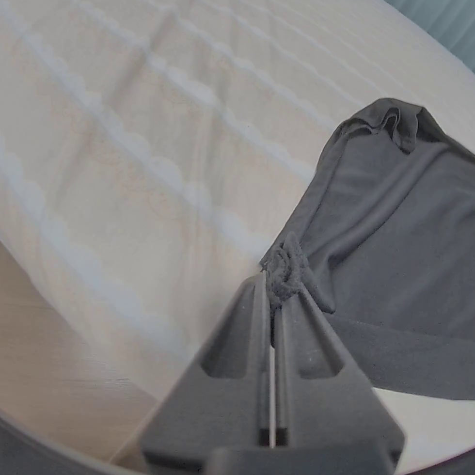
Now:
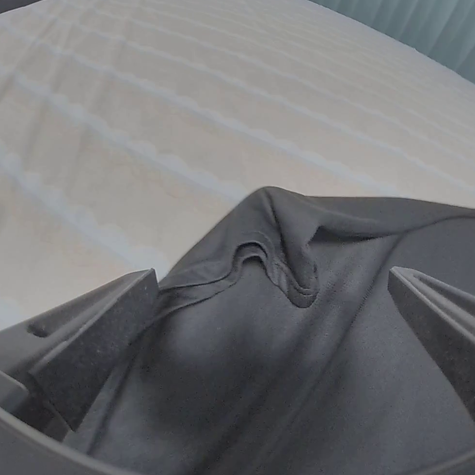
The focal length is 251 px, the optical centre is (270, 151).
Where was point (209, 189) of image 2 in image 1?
[354, 100]
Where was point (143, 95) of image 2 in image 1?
[299, 36]
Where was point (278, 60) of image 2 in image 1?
[371, 40]
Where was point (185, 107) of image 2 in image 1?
[327, 52]
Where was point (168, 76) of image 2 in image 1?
[309, 29]
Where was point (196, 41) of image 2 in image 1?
[315, 10]
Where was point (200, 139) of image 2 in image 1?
[341, 73]
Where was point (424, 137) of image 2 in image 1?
[463, 121]
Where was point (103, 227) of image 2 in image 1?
[304, 99]
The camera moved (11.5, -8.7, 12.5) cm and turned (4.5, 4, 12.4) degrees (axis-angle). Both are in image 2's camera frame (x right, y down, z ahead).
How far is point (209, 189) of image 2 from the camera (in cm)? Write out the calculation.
In image 1: (354, 100)
Lens distortion: small
Corrected for the turn = (354, 100) rotated by (-4.5, -4, -12.4) degrees = (324, 107)
Shift in x = 324 − 209 = 115 px
Pixels from centre = 324 − 270 = 54 px
Depth = (focal length × move right − pixels from centre × move ahead) ÷ shift = (251 × 11.5 − 54 × 12.5) ÷ 115 = (2886.5 − 675) ÷ 115 = 2211.5 ÷ 115 = 19.2 cm
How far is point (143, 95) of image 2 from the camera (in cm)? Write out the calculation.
In image 1: (299, 36)
Lens distortion: too large to triangulate
Depth by eye ≈ 24.1 cm
